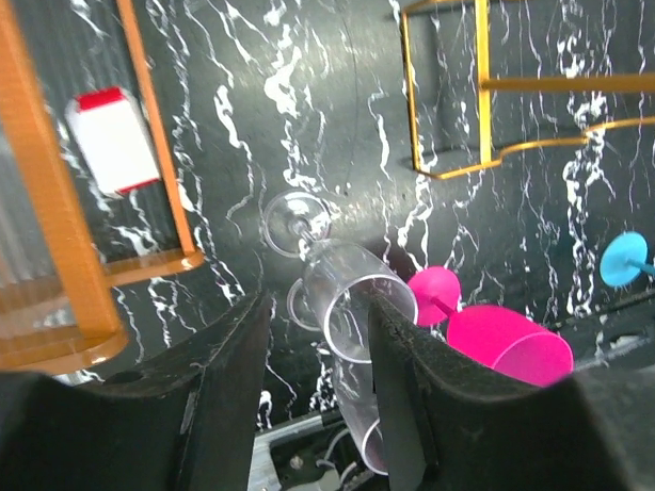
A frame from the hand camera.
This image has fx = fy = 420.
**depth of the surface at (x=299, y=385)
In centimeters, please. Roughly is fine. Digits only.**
48

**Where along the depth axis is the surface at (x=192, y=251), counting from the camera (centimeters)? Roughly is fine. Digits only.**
37

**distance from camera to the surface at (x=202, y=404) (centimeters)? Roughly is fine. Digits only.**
7

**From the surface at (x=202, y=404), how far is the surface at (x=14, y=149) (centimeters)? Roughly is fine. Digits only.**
20

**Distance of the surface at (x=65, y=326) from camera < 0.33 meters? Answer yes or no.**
yes

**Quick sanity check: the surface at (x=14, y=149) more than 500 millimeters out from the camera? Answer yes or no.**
no

